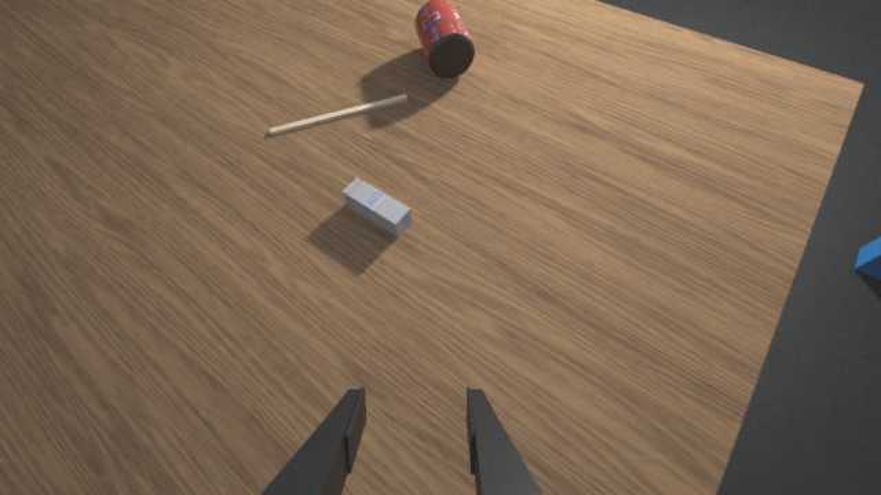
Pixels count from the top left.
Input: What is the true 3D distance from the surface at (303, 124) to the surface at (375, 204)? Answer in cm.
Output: 21.7 centimetres
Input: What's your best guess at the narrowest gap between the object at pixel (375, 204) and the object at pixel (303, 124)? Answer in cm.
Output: 15.4 centimetres
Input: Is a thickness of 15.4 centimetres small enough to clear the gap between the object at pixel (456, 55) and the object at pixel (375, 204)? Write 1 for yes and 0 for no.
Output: 1
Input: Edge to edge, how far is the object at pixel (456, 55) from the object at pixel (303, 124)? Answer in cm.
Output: 5.6 centimetres
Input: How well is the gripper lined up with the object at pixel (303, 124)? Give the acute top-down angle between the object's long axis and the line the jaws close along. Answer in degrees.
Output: 19 deg
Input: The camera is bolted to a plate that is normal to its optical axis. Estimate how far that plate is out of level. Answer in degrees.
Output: 31 deg
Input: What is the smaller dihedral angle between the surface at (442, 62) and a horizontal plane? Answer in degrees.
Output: 90 deg
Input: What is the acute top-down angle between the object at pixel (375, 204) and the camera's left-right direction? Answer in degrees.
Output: 36 deg
